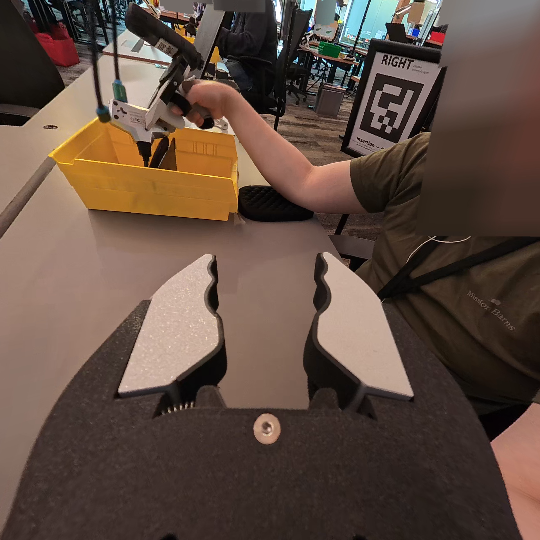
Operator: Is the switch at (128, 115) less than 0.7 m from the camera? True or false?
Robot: true
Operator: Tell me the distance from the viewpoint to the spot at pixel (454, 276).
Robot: Somewhere near 34.5 cm.
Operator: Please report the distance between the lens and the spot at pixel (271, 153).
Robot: 47.8 cm from the camera.
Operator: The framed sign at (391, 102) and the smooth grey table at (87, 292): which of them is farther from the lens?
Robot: The framed sign, it's more distant.
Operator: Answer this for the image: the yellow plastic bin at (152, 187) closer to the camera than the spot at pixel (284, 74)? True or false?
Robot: true
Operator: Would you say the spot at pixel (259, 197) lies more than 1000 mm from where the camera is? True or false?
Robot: false
